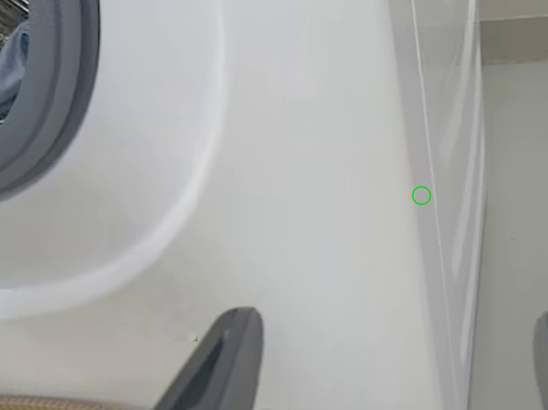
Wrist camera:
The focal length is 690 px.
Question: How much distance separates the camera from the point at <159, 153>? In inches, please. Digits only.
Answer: 14.1

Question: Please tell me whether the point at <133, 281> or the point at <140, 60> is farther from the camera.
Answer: point at <133, 281>

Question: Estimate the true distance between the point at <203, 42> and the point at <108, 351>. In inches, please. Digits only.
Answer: 9.2

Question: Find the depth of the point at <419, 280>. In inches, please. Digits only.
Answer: 13.7

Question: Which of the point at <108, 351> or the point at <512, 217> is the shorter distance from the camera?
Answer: point at <108, 351>

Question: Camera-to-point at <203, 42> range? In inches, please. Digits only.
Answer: 12.1

